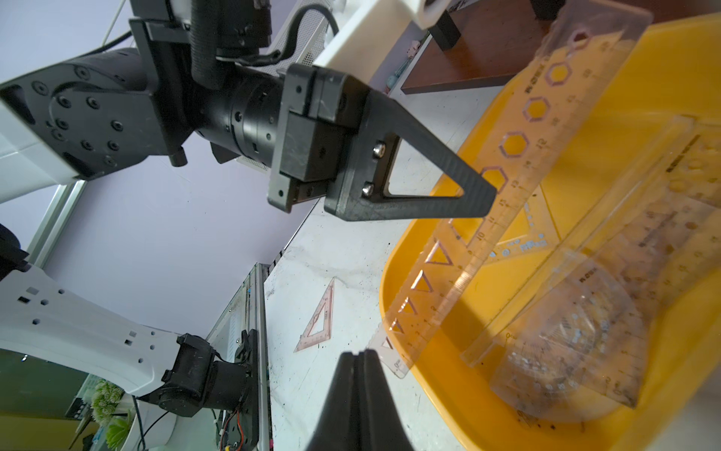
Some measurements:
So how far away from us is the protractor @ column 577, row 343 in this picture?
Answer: roughly 15.8 cm
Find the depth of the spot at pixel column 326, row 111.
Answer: roughly 11.5 cm
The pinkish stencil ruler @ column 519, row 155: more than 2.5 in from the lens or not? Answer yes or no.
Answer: yes
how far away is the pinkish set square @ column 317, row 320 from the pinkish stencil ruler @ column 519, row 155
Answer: roughly 33.6 cm
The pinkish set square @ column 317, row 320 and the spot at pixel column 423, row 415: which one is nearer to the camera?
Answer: the spot at pixel column 423, row 415
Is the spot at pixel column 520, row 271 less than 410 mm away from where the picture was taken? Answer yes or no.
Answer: yes
